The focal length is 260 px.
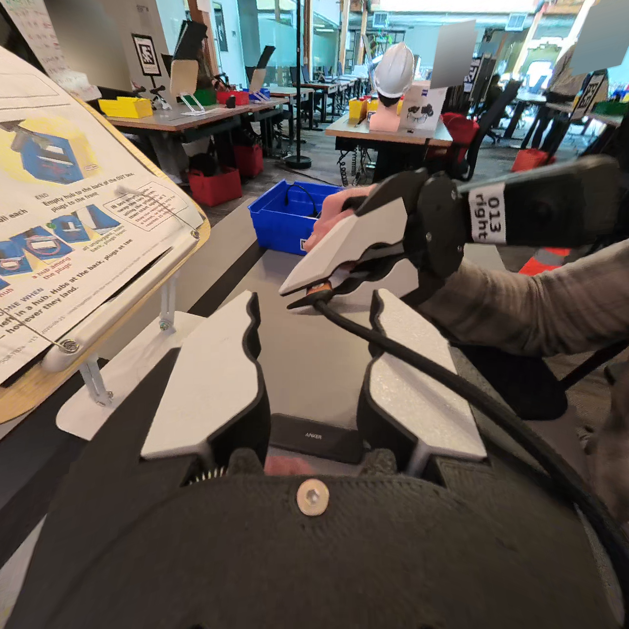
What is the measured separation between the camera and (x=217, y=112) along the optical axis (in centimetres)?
229.9

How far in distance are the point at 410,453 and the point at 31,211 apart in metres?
0.350

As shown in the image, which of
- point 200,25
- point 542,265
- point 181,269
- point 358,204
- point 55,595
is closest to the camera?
point 55,595

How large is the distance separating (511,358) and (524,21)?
306.99 inches

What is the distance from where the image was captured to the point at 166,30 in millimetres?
4855

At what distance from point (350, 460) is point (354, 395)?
8.8 cm

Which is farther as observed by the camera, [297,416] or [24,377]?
[297,416]

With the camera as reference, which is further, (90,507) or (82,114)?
(82,114)

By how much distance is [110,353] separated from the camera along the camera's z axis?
1.367 ft

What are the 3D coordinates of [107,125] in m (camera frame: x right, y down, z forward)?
(-0.260, -0.238, 0.332)

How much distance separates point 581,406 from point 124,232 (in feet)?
5.685

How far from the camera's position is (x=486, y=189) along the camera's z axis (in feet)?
0.593

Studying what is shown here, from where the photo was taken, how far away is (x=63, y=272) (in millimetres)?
233

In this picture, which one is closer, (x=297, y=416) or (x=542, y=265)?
(x=297, y=416)

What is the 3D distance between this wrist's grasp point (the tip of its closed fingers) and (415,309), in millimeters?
254

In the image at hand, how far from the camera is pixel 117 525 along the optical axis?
49 mm

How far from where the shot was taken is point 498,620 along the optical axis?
3.6 centimetres

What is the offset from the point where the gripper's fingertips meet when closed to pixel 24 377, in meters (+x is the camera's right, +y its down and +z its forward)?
(-0.213, 0.057, 0.051)

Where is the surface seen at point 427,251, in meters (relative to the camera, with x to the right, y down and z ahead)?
(0.081, -0.045, 0.189)

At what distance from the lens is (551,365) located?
1.358 metres

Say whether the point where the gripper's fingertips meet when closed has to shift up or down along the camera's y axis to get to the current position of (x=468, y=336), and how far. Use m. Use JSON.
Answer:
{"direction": "down", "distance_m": 0.041}

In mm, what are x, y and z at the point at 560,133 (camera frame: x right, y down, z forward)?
(2999, -2204, 3219)

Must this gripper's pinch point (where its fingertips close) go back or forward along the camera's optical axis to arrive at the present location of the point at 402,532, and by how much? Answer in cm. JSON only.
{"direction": "back", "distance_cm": 9.8}

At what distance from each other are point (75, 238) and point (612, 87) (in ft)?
22.225

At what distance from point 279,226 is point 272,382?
0.364 metres

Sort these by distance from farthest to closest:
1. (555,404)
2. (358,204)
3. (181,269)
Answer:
(181,269) > (555,404) > (358,204)

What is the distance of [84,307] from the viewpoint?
228mm
